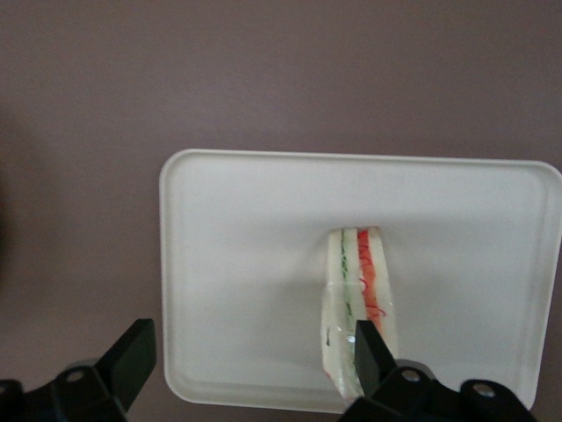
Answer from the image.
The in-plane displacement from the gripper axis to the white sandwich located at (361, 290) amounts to 0.075 metres right and 0.025 metres down.
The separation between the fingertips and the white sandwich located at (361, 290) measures 0.130 metres.
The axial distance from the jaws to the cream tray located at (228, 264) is 0.180 metres.
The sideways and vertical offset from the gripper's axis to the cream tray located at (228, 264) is 0.042 metres left and 0.027 metres down.
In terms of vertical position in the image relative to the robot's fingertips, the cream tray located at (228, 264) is further up.
